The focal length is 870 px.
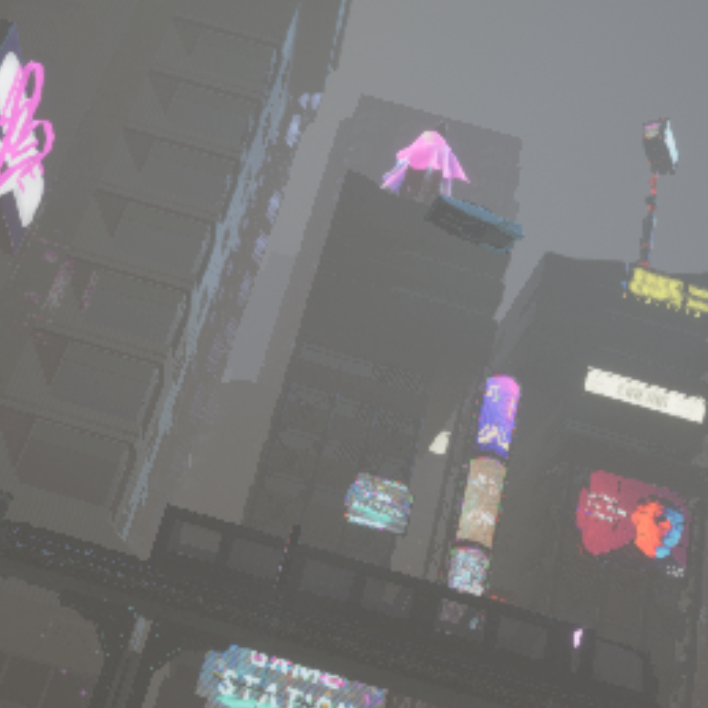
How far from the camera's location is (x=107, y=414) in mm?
55031

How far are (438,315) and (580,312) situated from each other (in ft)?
31.0

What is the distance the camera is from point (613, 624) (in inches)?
1985

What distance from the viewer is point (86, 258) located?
59786mm

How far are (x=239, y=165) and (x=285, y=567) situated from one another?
40.2 meters

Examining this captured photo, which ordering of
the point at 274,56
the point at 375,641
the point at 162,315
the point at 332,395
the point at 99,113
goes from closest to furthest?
the point at 375,641 < the point at 332,395 < the point at 162,315 < the point at 99,113 < the point at 274,56

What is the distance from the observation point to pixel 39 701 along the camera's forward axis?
4514 cm

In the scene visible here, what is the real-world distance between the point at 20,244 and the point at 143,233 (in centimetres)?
851

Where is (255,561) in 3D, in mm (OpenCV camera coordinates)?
(-5395, 11205, 45397)

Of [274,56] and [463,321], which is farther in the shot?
[274,56]

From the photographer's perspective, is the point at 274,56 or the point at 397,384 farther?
the point at 274,56

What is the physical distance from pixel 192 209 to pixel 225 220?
13.4 ft

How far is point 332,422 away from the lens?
174 feet

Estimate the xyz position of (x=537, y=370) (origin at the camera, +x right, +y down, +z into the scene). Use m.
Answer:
(11.15, 1.37, 56.75)

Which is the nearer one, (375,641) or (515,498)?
(375,641)

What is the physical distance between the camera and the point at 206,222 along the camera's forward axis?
208ft

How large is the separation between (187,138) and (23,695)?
135ft

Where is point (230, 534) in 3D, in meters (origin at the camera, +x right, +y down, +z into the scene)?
(-5.48, 7.96, 37.13)

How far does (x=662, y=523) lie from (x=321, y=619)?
23.8 m

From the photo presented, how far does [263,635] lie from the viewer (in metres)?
36.1

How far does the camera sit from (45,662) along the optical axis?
46.1 m

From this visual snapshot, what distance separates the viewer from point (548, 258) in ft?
200

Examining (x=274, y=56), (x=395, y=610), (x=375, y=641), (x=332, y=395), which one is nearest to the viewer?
(x=375, y=641)
